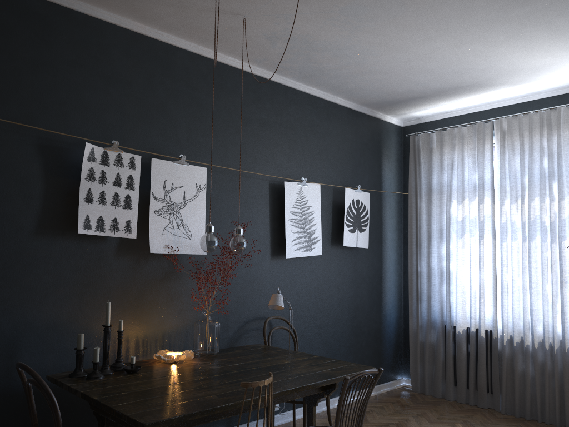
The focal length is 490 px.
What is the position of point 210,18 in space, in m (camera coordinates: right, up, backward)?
(-0.49, 1.36, -3.31)

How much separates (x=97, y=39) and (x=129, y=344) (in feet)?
6.63

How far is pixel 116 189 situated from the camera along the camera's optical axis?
3166 millimetres

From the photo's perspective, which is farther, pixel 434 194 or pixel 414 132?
pixel 414 132

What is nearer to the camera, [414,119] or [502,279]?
[502,279]

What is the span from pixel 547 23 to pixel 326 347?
3170mm

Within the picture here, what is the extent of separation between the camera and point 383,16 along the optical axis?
10.6 ft

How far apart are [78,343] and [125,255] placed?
2.29ft

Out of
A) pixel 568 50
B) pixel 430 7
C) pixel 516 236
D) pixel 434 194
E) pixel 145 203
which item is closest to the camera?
pixel 430 7

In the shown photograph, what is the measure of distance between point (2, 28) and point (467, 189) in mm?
4165

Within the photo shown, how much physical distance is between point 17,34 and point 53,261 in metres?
1.35

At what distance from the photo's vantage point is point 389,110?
5310 millimetres

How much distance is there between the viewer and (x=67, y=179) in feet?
9.99

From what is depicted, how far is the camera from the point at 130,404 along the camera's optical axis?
2256 millimetres

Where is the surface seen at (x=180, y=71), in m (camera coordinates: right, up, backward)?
(-0.77, 1.11, -3.65)

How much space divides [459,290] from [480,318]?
0.33 meters

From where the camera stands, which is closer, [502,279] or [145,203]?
[145,203]

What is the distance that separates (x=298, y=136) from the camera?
4510 millimetres

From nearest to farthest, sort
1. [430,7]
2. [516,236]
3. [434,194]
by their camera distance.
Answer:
1. [430,7]
2. [516,236]
3. [434,194]

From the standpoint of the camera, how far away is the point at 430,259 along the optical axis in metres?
5.21

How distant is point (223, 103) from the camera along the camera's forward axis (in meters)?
3.92

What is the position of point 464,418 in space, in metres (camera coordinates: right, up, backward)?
(1.60, -1.76, -4.39)

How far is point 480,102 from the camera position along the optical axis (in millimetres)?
4964
